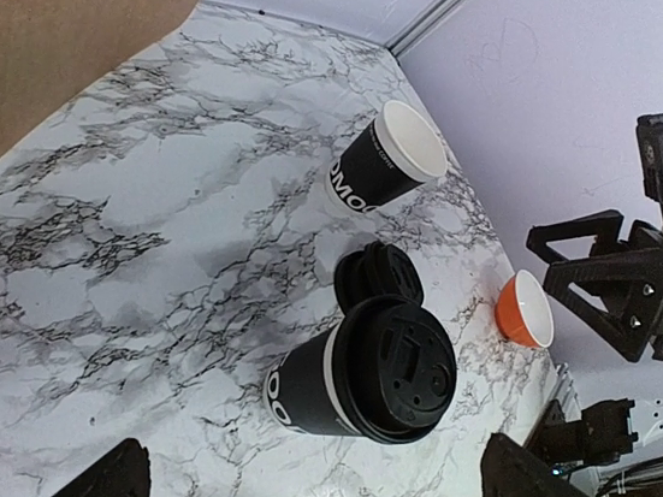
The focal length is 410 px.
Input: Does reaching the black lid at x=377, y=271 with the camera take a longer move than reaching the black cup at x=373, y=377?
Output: yes
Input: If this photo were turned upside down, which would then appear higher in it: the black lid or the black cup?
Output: the black cup
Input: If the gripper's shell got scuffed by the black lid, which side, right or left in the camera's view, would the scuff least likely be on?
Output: left
